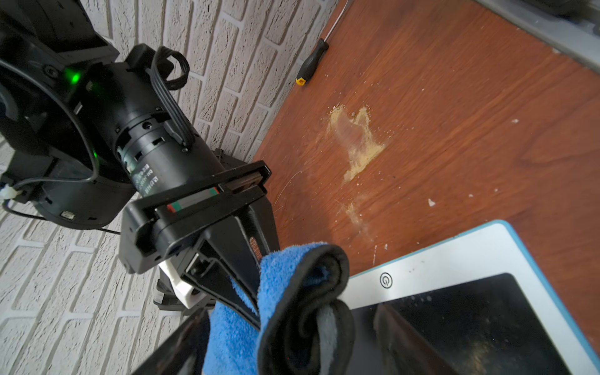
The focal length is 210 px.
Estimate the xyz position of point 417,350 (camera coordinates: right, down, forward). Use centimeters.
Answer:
(3.9, 4.6, 6.6)

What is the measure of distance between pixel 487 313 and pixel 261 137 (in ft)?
1.88

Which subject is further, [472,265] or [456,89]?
[456,89]

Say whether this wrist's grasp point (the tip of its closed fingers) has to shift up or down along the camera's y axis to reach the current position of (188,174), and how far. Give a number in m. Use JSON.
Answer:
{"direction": "up", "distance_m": 0.062}

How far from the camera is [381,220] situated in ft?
0.70

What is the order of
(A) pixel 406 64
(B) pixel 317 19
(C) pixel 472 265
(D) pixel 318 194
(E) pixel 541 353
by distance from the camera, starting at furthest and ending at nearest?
(B) pixel 317 19
(D) pixel 318 194
(A) pixel 406 64
(C) pixel 472 265
(E) pixel 541 353

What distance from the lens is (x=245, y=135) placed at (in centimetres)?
60.2

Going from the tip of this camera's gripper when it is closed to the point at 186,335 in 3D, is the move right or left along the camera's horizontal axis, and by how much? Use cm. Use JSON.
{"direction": "left", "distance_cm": 3.9}

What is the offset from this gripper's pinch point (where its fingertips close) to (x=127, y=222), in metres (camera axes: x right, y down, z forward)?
(-0.088, -0.036, 0.015)

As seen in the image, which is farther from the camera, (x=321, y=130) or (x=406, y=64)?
(x=321, y=130)

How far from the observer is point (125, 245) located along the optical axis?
118 millimetres

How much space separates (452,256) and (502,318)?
4.0 cm

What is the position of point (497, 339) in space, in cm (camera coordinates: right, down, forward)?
(12.1, 8.2, 12.5)

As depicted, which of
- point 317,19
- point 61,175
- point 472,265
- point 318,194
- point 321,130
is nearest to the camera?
point 472,265

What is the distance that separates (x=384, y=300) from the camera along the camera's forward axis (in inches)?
7.54

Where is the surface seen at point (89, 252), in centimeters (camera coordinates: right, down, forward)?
(-50.0, 13.5, 51.1)

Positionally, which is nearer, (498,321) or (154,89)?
(498,321)

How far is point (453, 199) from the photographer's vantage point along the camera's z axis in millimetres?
161

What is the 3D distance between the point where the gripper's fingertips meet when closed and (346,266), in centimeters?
3.0

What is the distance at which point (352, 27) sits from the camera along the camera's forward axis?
0.33 metres

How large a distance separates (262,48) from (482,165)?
1.475 ft

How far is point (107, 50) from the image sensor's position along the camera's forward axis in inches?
5.81

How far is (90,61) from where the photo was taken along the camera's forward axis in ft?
0.44

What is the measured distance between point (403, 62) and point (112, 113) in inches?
10.71

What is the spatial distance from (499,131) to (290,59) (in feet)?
1.40

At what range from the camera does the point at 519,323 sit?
0.12 metres
